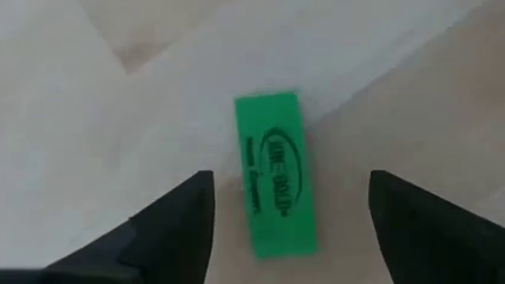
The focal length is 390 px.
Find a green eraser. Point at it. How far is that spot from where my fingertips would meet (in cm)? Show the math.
Where the fingertips would meet: at (294, 190), depth ≈ 11.0 cm
Green eraser: at (270, 126), depth ≈ 11.5 cm
Forward = object depth - fingertip depth = 11.5 - 11.0 = 0.5 cm
Right of the fingertips ≈ -0.7 cm
Down from the fingertips ≈ -1.8 cm
Total distance = √(forward² + right² + down²) = √(0.5² + (-0.7)² + (-1.8)²) = 2.0 cm
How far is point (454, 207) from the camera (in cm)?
8.1
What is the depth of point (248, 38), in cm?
12.3
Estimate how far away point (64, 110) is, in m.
0.126
